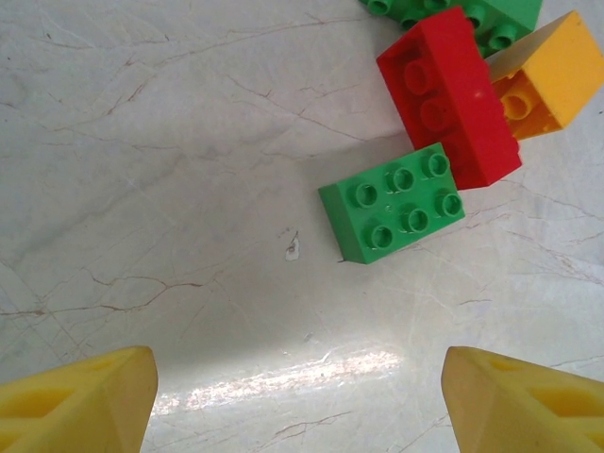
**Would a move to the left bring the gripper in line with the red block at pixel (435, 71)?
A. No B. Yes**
A. No

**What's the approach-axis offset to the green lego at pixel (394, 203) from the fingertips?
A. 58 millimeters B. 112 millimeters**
A. 58 millimeters

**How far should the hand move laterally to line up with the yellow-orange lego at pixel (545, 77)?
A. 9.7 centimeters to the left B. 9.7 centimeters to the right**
B. 9.7 centimeters to the right

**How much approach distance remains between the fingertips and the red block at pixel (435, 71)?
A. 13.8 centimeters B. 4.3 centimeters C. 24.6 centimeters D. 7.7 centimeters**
D. 7.7 centimeters

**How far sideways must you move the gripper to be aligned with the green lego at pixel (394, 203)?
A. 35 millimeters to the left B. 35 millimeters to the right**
B. 35 millimeters to the right

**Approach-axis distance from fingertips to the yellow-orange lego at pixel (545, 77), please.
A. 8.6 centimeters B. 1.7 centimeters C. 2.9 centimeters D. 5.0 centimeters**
A. 8.6 centimeters

